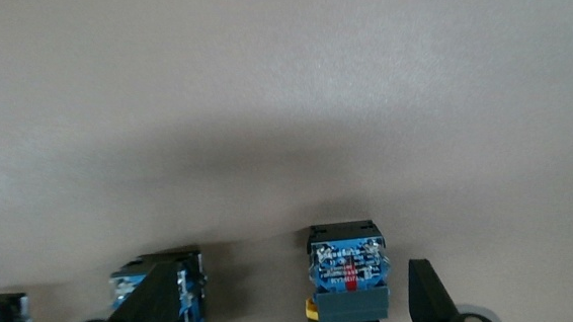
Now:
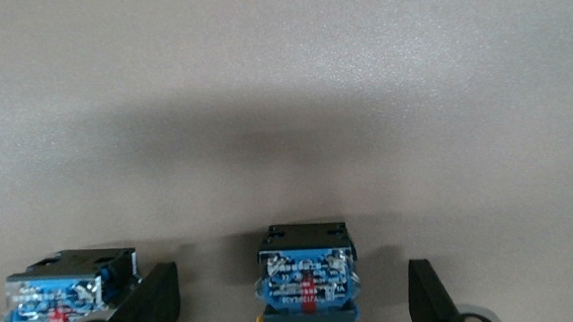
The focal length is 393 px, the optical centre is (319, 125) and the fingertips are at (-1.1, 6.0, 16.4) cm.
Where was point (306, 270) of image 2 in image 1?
[348, 256]
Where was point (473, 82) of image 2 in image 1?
[467, 103]
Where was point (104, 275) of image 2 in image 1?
[185, 271]
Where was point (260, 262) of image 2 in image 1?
[312, 252]
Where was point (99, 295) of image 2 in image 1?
[184, 285]
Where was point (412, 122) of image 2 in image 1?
[421, 136]
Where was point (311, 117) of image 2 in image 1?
[340, 137]
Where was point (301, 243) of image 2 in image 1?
[342, 235]
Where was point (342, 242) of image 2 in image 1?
[374, 233]
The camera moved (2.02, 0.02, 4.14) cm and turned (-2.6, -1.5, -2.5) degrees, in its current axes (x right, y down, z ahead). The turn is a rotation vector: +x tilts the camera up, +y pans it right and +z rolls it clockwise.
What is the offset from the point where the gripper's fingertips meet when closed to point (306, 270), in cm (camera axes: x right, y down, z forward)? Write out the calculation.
Same point in image 1: (348, 256)
Lens distortion: small
Without the rotation = (348, 256) rotated by (2.6, 1.5, 2.5) degrees = (353, 238)
Disparity in x = 353 - 306 = 47 px
Pixels from centre = 353 - 319 = 34 px
Depth = (focal length * move right - pixels from centre * move ahead) / disparity = (393 * 2.02 - 34 * 4.14) / 47 = (793.86 - 140.76) / 47 = 653.1 / 47 = 13.9 cm
Right of the camera = (x - centre x) * depth / focal length = (306 - 319) * 13.9 / 393 = -0.5 cm
Down from the camera = (y - centre y) * depth / focal length = (270 - 125) * 13.9 / 393 = 5.1 cm
Offset = (right, down, depth) - fingertips = (-0.5, 5.1, 13.9) - (-1.1, 6.0, 16.4) = (0.6, -0.9, -2.5) cm
Between the fingers? maybe
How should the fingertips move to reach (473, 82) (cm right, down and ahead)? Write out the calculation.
Same point in image 1: (467, 103)
Lens distortion: small, but the point shifts too little to triangulate reliably
Depth by eye ≈ 16.2 cm
Right of the camera = (x - centre x) * depth / focal length = (473 - 319) * 16.2 / 393 = 6.3 cm
Down from the camera = (y - centre y) * depth / focal length = (82 - 125) * 16.2 / 393 = -1.8 cm
Offset = (right, down, depth) - fingertips = (6.3, -1.8, 16.2) - (-1.1, 6.0, 16.4) = (7.4, -7.8, -0.2) cm
Between the fingers? no
